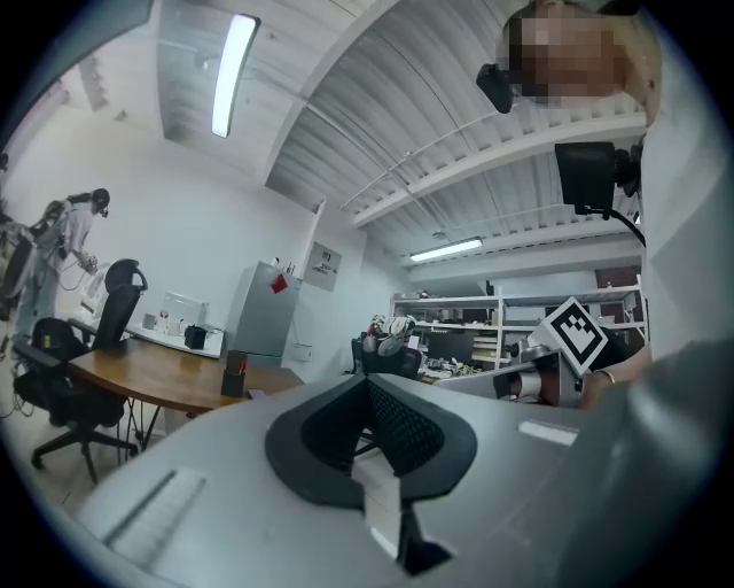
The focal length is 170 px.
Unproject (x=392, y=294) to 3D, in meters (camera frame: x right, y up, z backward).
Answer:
(0.556, -0.099, -3.656)

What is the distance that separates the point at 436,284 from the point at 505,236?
1.816 metres

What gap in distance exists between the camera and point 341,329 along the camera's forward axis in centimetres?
256.8

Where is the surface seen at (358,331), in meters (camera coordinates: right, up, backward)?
(-0.137, -0.683, -2.802)

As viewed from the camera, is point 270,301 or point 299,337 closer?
point 270,301

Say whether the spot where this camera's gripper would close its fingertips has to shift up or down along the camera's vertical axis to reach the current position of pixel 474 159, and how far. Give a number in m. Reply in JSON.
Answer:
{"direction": "up", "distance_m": 1.388}

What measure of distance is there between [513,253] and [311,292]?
11.672 ft

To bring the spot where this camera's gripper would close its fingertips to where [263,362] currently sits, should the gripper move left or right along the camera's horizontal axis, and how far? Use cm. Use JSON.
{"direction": "left", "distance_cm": 101.6}

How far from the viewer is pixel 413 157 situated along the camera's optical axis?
5.407 feet

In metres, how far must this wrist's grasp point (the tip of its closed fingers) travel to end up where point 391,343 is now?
1.104

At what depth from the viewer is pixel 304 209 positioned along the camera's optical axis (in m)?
2.475

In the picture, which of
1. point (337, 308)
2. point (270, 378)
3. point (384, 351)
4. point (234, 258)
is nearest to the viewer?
point (270, 378)

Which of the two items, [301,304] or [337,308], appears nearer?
[301,304]

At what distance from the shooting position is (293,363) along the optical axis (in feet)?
6.607

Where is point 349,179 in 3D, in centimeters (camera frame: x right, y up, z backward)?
(-23.9, 151.3, -213.8)

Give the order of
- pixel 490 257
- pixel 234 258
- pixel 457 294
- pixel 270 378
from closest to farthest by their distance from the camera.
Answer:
pixel 270 378 < pixel 234 258 < pixel 490 257 < pixel 457 294

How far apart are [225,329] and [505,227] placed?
417.7cm

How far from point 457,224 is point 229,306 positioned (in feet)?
11.224

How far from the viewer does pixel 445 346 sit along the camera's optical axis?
2.207 metres

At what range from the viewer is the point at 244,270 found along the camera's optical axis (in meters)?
1.818

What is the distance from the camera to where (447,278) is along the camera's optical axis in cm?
351.0

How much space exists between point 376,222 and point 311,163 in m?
1.426

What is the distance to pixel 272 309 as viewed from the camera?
61.43 inches

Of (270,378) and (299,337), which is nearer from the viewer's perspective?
(270,378)

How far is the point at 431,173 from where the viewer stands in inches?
69.10

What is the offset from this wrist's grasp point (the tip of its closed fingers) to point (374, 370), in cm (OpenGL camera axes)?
(5.4, -59.3, -120.4)

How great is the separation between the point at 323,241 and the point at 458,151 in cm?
204.9
